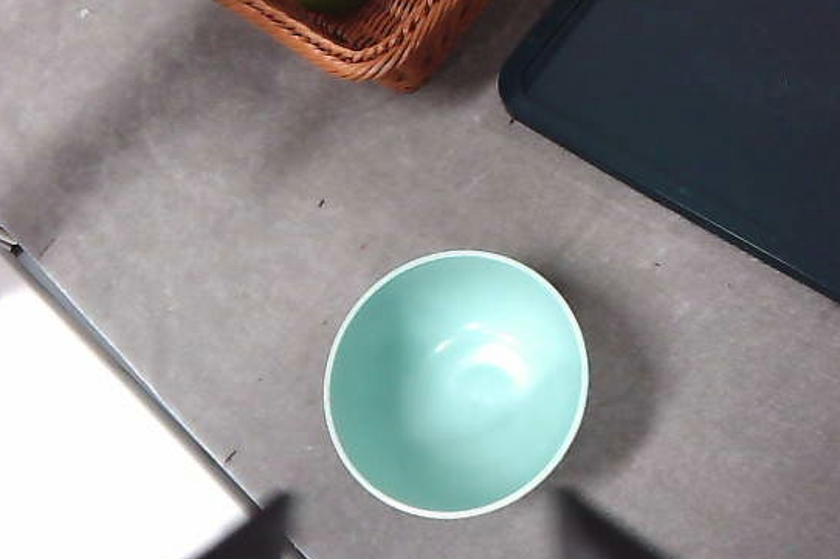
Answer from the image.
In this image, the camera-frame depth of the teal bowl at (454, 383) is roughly 36 cm.
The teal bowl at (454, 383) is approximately 12 cm in width.
